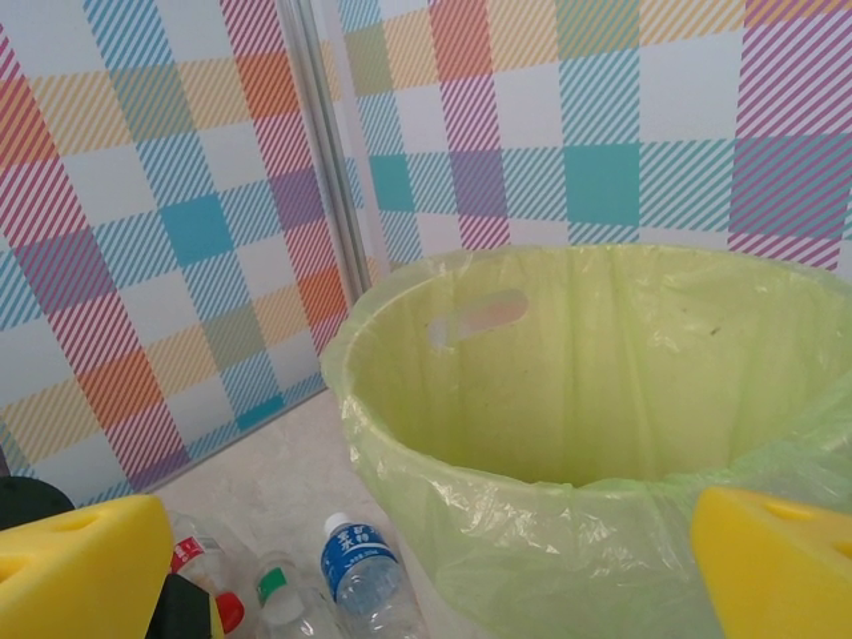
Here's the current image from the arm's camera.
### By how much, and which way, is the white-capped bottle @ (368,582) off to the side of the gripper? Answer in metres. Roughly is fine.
left 0.05 m

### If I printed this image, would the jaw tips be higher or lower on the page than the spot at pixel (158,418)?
lower

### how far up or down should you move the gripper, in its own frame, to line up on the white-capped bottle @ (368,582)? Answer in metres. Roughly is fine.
down 0.34 m

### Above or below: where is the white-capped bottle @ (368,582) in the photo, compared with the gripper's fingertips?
below

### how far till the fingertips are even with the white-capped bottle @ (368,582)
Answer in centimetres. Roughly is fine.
approx. 24 cm

